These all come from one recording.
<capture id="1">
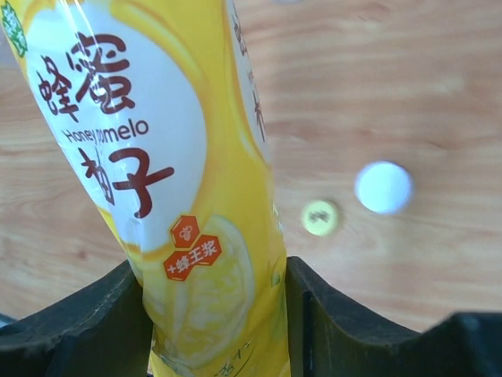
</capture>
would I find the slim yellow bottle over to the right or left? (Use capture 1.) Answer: left
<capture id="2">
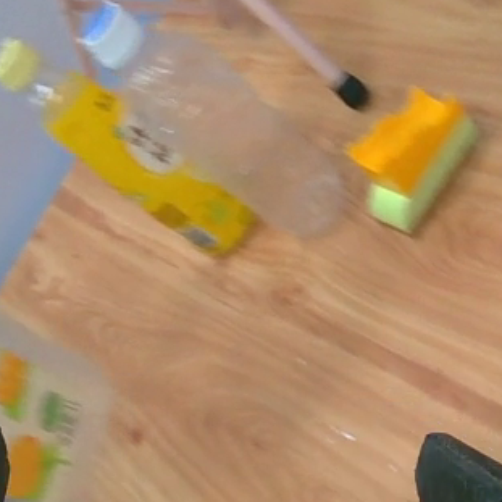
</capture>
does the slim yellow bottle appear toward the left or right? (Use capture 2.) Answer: left
